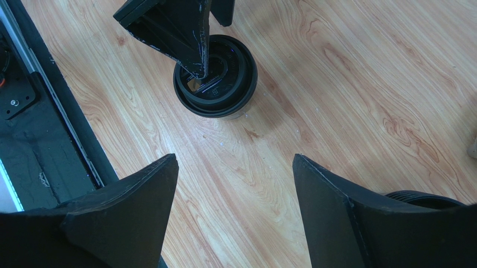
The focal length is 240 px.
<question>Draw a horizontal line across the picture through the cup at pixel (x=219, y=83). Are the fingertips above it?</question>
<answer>no</answer>
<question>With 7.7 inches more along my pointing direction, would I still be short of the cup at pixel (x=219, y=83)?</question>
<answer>no</answer>
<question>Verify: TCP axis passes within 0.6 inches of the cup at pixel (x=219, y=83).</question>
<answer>no</answer>
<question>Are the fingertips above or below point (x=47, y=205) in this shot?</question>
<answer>above</answer>
